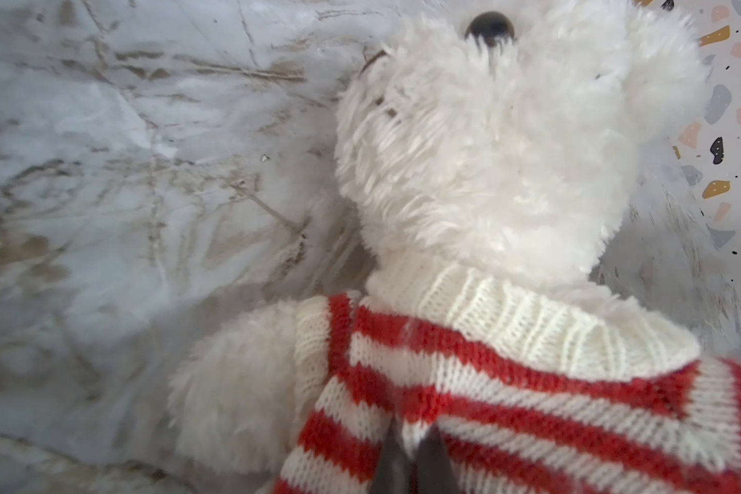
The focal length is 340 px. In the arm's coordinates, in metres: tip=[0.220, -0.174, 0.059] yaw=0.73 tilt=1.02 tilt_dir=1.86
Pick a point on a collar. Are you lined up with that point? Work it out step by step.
Collar: pixel (595, 339)
Spot straight below the gripper: (408, 441)
Gap right in the picture ~ 0.026 m
Gap up in the picture ~ 0.022 m
Picture right, in the arm's axes = (cos(yaw), sin(yaw)) = (cos(0.73), sin(0.73)) = (0.745, 0.667)
Picture up, in the arm's axes = (-sin(yaw), cos(yaw)) = (-0.667, 0.745)
Move = gap right * picture right + gap up * picture up = 0.026 * (0.745, 0.667) + 0.022 * (-0.667, 0.745) = (0.005, 0.034) m
New position = tip + move = (0.220, -0.174) + (0.005, 0.034) = (0.225, -0.140) m
Length of the move = sqrt(0.005**2 + 0.034**2) = 0.034 m
Lined up (within 0.02 m)? 0.034 >= 0.02, so no
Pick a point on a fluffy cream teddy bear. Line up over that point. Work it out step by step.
Fluffy cream teddy bear: pixel (598, 428)
Spot straight below the gripper: (408, 441)
Gap right in the picture ~ 0.022 m
Gap up in the picture ~ 0.004 m
Picture right, in the arm's axes = (cos(yaw), sin(yaw)) = (cos(0.73), sin(0.73)) = (0.745, 0.667)
Picture up, in the arm's axes = (-sin(yaw), cos(yaw)) = (-0.667, 0.745)
Move = gap right * picture right + gap up * picture up = 0.022 * (0.745, 0.667) + 0.004 * (-0.667, 0.745) = (0.014, 0.018) m
New position = tip + move = (0.220, -0.174) + (0.014, 0.018) = (0.234, -0.156) m
Length of the move = sqrt(0.014**2 + 0.018**2) = 0.023 m
Lined up before the move (within 0.02 m)? 0.023 >= 0.02, so no
